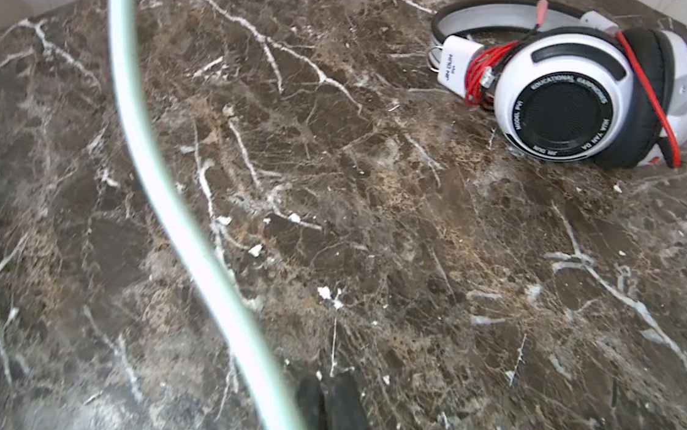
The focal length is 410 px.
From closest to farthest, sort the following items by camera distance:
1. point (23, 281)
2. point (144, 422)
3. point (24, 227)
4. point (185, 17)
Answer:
1. point (144, 422)
2. point (23, 281)
3. point (24, 227)
4. point (185, 17)

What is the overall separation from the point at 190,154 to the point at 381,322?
21.8 centimetres

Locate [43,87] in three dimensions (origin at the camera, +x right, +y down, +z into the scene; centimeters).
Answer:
(-32.5, -13.0, 42.0)

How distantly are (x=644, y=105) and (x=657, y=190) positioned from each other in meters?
0.092

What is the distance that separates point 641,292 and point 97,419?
1.220 feet

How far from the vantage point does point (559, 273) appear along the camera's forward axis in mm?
312

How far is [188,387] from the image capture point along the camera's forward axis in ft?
0.915

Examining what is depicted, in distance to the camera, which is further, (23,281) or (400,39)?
(400,39)

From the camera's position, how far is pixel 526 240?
1.069 ft

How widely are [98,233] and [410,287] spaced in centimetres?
25.3

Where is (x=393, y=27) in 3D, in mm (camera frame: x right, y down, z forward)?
(58, -203, 457)

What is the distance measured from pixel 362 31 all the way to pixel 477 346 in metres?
0.330

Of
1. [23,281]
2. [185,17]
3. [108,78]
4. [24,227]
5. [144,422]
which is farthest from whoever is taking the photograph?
[185,17]

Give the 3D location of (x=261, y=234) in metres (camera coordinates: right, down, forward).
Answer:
(-0.066, 0.013, 0.331)

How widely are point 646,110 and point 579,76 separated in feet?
0.156

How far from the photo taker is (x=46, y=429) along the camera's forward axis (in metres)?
0.269

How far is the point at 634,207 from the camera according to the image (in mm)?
339

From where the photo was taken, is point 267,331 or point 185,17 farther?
point 185,17

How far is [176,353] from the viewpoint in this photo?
0.289 metres

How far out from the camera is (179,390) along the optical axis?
10.96 inches

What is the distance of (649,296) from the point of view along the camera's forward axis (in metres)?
0.304

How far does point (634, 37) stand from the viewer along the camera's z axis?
0.982 feet

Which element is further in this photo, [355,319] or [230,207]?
[230,207]
